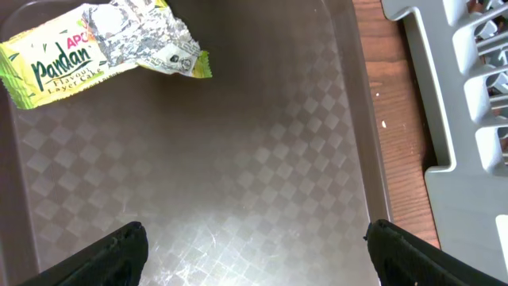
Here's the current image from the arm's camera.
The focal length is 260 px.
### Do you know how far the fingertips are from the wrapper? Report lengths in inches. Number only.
7.5

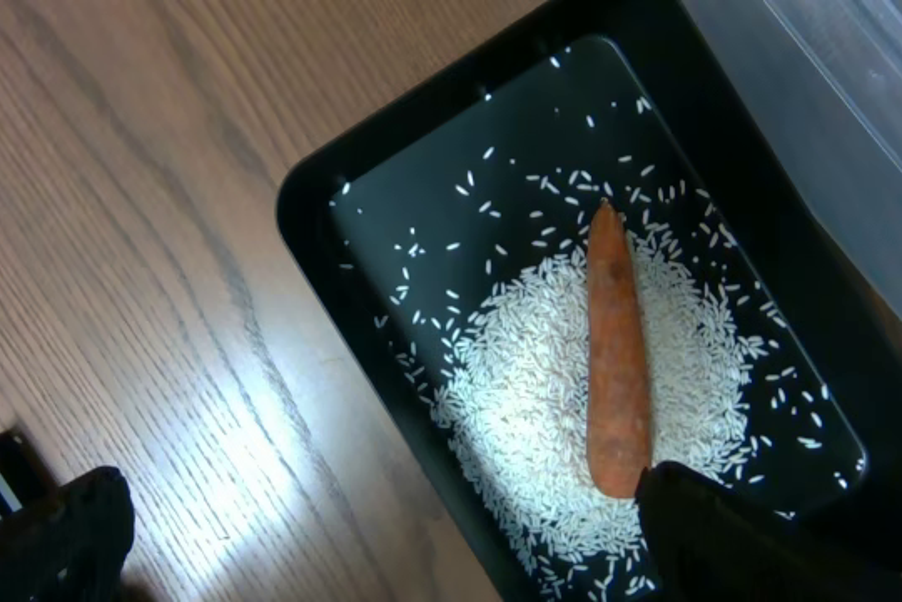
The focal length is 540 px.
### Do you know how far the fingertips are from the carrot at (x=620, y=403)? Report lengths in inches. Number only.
6.8

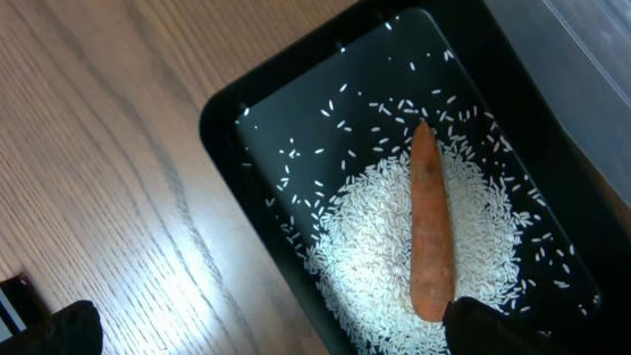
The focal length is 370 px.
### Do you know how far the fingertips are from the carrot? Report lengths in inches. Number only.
6.8

